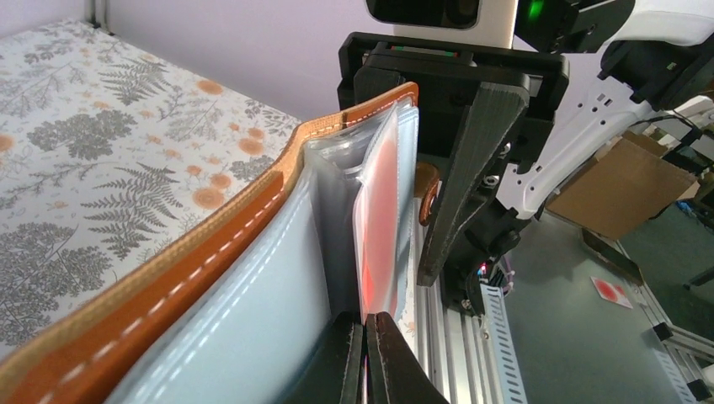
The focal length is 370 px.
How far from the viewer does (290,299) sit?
0.07 m

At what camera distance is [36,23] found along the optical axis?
595mm

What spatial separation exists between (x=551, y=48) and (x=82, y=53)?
702 millimetres

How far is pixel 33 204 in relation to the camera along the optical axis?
387 mm

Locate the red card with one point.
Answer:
(383,219)

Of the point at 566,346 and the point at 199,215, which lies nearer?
the point at 199,215

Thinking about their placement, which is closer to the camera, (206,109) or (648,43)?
(648,43)

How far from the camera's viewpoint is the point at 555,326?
60.3 centimetres

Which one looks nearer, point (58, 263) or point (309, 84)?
point (58, 263)

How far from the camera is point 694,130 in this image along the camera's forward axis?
697 mm

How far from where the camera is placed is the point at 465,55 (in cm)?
15.7

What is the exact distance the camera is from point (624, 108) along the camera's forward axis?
406 mm

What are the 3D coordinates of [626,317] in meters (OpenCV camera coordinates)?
(0.531, 0.231, 0.713)

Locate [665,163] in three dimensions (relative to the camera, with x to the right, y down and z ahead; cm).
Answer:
(67.9, -8.3, 79.6)

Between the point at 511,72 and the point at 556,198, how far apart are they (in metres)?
0.83

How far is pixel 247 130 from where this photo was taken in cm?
63.8

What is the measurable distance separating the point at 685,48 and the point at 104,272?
0.63 metres

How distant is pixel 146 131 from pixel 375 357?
578 mm
